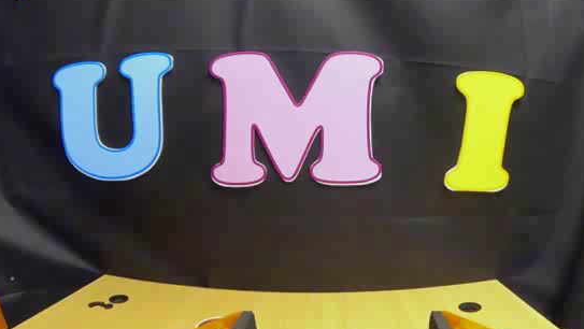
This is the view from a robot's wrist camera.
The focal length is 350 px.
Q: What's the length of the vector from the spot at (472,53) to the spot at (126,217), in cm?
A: My estimate is 93.5cm.
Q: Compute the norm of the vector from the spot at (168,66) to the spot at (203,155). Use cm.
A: Approximately 23.6cm.
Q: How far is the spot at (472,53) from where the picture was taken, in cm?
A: Estimated at 65.9cm.
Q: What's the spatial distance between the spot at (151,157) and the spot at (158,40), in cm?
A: Roughly 29.6cm.
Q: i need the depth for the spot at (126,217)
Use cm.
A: About 79.6cm from the camera.
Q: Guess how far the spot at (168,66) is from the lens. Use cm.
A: I'd estimate 69.6cm.
